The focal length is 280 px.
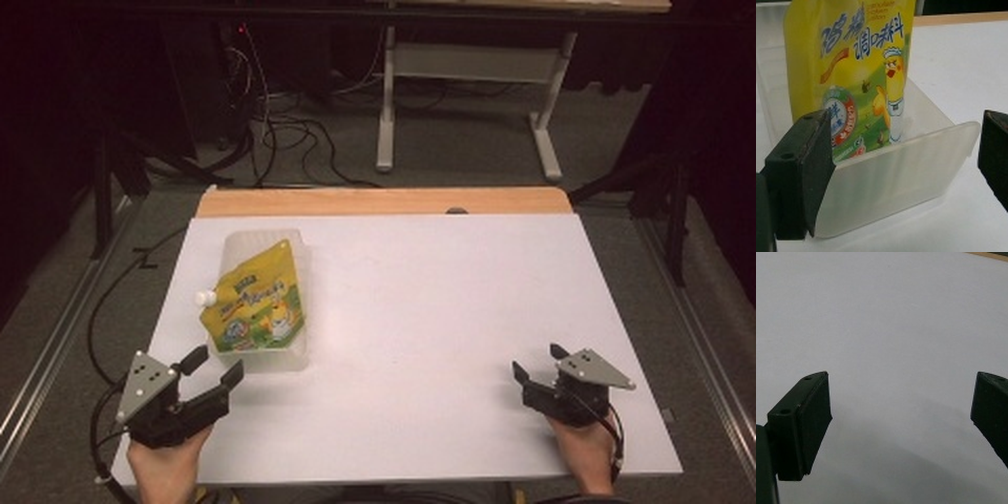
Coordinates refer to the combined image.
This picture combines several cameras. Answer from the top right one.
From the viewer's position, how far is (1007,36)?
0.54 metres

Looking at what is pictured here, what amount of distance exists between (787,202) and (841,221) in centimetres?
12.4

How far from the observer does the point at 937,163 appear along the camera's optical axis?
19.1cm

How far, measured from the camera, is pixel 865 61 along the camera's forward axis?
18.8 cm

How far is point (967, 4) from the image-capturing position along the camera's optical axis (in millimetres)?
1650

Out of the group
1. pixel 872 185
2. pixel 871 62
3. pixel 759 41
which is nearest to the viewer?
pixel 872 185

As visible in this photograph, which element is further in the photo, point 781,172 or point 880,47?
point 880,47

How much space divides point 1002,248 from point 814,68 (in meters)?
0.19

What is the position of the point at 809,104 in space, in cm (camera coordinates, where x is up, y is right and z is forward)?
(0.9, -3.0, 11.8)

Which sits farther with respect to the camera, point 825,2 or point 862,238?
point 862,238

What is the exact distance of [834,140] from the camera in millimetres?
184

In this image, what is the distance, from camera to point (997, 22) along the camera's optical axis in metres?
0.60

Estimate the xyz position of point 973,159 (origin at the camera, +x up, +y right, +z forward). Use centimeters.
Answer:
(-3.3, 9.1, 27.9)

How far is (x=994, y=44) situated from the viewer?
0.50m

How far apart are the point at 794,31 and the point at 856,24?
0.178ft

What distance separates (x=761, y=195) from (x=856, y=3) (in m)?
0.11

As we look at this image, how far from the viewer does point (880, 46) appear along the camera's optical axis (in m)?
0.20

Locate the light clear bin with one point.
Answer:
(878,173)
